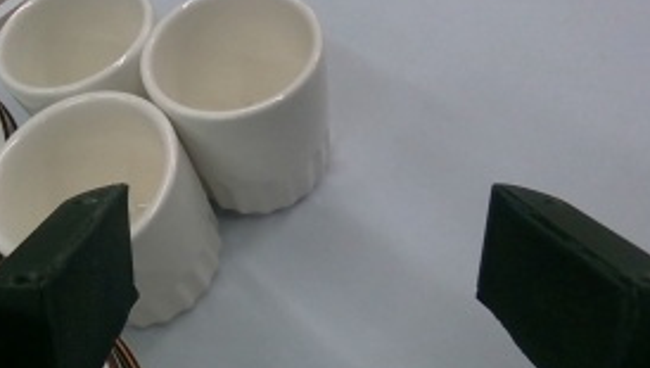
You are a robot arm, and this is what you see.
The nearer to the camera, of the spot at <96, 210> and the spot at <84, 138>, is the spot at <96, 210>.
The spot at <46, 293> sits 6.2 centimetres from the camera.
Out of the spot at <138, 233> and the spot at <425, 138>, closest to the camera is the spot at <138, 233>.
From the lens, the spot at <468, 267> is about 20.0 centimetres away.
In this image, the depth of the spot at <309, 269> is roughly 20.3 centimetres.
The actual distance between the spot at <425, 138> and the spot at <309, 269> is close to 7.8 centimetres.
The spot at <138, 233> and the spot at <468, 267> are 12.2 centimetres apart.
